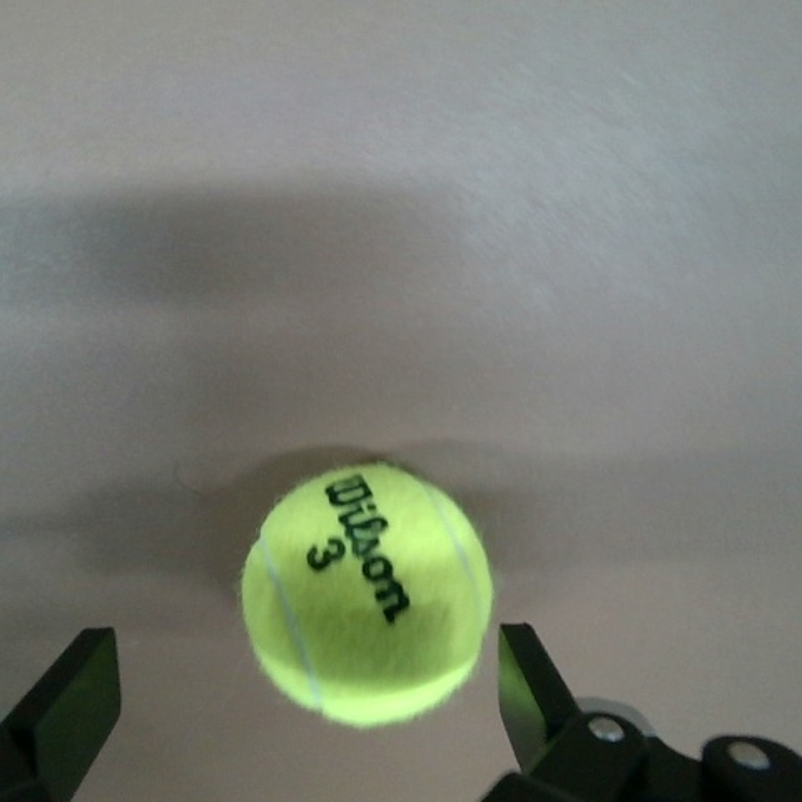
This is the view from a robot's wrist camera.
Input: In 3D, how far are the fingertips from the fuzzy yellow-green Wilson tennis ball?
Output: Distance is 2.6 cm.
